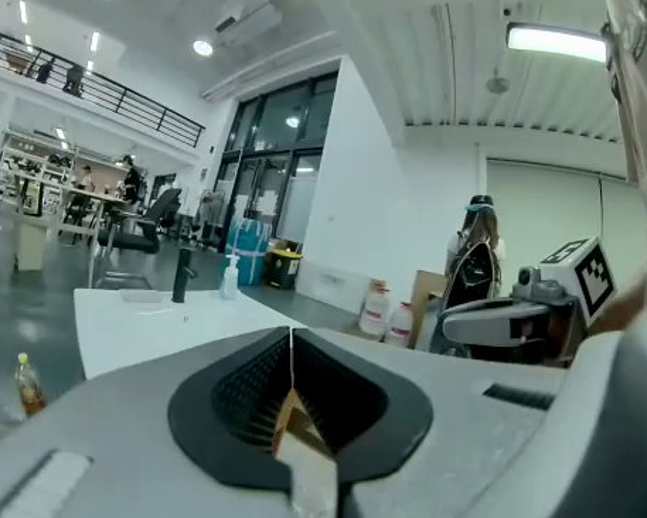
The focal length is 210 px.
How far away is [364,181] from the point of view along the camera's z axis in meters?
2.974

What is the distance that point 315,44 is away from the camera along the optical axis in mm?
3189

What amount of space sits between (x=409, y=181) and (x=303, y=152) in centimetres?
223.7

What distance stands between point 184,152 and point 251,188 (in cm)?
284.7

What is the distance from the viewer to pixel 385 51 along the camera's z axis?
1367 mm

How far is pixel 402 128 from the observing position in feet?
8.114

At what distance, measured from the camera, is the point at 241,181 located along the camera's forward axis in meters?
4.678

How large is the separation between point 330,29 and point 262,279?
5.456m

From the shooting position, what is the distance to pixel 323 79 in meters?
3.810

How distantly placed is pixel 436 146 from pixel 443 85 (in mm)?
929

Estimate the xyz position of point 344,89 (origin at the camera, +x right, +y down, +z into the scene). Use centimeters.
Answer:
(46.6, -298.8, 312.1)

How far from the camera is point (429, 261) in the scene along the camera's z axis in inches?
102.29

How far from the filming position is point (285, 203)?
405.8cm

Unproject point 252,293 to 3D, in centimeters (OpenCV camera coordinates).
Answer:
(-87.0, 44.9, 258.2)

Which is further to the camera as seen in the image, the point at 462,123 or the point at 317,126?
the point at 317,126

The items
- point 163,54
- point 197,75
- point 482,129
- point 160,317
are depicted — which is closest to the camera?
point 160,317

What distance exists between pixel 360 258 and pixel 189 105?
6646 mm

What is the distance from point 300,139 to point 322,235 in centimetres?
227.4

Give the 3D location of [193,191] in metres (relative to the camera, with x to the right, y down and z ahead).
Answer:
(-3.655, -1.829, 5.127)

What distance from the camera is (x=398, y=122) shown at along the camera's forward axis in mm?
2320

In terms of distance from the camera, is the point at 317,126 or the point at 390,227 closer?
the point at 390,227

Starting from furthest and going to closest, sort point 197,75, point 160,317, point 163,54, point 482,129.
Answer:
point 197,75 > point 163,54 > point 482,129 > point 160,317

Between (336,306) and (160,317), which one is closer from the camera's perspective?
(160,317)
